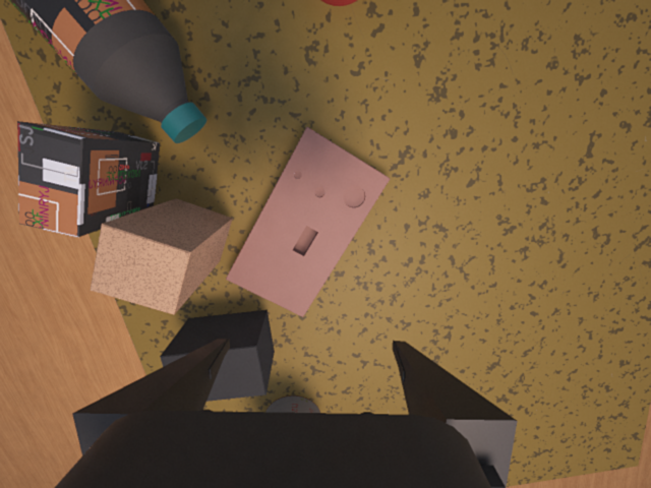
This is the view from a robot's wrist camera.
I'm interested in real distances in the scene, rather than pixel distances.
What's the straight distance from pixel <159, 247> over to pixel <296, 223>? 12 cm
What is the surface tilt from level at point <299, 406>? 90 deg
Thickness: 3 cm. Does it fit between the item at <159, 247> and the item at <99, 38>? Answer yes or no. Yes
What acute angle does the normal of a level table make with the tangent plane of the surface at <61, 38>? 61 deg
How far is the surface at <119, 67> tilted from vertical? 58 deg
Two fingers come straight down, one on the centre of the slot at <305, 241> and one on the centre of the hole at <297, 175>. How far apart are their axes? 6 cm
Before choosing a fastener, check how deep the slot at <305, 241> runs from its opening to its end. 1 cm
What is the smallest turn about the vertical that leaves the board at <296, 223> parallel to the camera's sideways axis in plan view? 60 deg
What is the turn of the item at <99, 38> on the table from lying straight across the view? 52 deg
